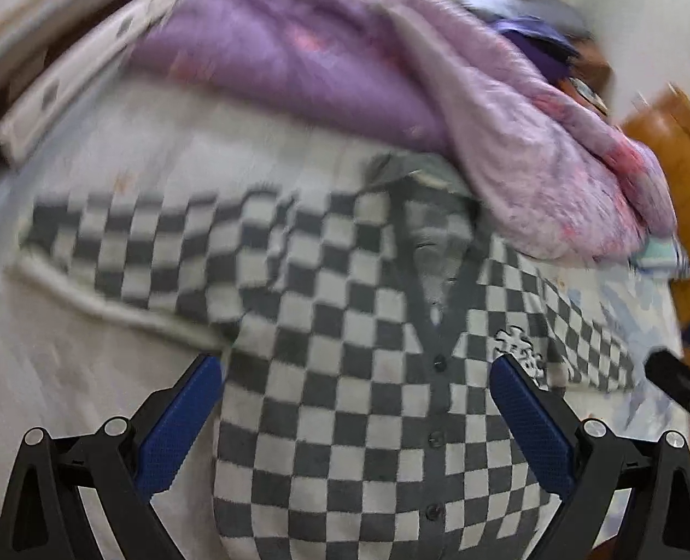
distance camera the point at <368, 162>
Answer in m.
The depth is 0.613 m.

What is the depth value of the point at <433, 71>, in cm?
It's roughly 63.4 cm from the lens.

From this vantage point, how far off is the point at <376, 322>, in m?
Approximately 0.461 m.

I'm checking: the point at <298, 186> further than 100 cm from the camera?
nope

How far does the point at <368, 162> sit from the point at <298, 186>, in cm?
The distance is about 16.2 cm.

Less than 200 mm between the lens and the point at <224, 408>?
nope

